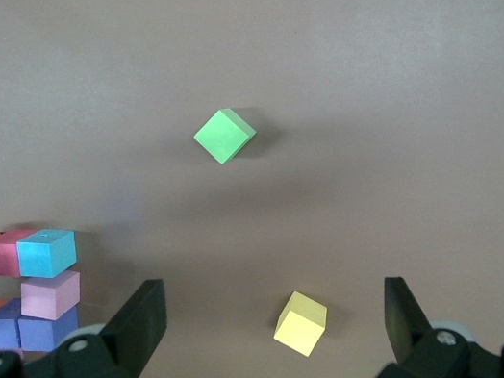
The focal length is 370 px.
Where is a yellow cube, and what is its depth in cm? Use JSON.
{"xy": [300, 323], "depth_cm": 59.0}
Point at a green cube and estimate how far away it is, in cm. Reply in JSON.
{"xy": [224, 135], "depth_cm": 54.2}
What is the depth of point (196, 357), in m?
0.684
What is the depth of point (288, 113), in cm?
59.3
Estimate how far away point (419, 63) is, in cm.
56.0
